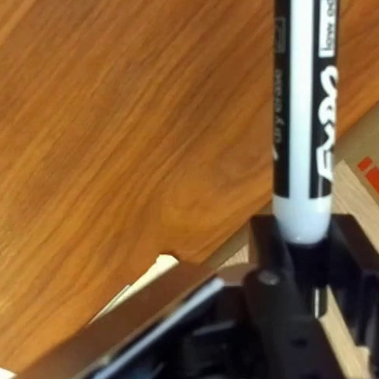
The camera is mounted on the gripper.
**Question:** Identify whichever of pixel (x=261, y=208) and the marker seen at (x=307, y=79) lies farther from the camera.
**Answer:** Pixel (x=261, y=208)

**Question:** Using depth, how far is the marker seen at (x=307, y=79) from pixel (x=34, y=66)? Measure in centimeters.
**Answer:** 13 cm

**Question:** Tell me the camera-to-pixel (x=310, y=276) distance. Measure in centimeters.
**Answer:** 16 cm

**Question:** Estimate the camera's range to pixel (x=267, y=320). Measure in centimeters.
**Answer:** 11 cm

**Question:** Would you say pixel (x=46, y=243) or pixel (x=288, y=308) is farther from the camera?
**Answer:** Pixel (x=46, y=243)

